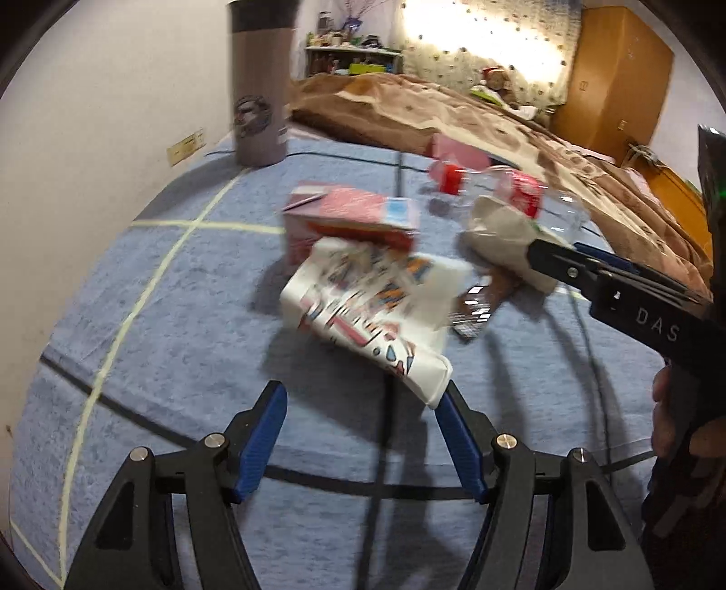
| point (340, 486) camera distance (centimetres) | 10.3 |
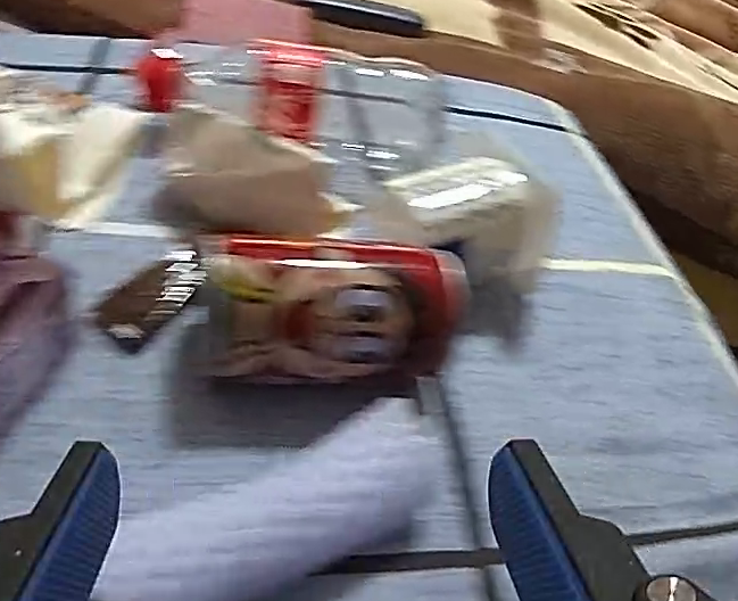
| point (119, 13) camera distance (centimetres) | 54.4 |
